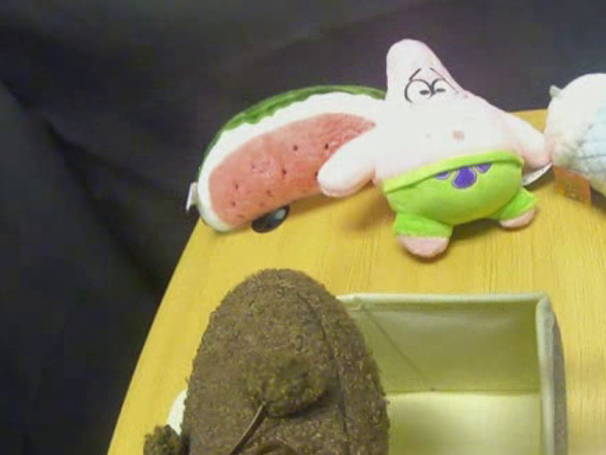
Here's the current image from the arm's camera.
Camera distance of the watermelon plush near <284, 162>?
0.504m.
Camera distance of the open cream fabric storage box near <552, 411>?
0.136m.
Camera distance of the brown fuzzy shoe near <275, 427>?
0.115m.
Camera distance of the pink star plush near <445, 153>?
0.365m.
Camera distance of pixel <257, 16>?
0.538m.
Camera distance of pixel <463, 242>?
0.427m.
